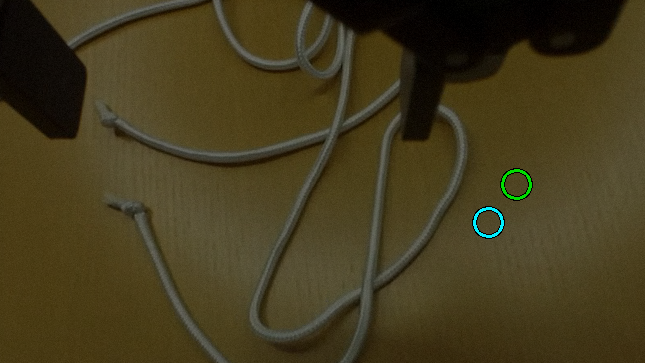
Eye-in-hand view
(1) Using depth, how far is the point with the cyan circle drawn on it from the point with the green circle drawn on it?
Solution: About 27 mm
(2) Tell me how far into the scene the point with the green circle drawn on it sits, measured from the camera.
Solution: About 329 mm
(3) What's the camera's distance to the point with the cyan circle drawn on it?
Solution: About 325 mm
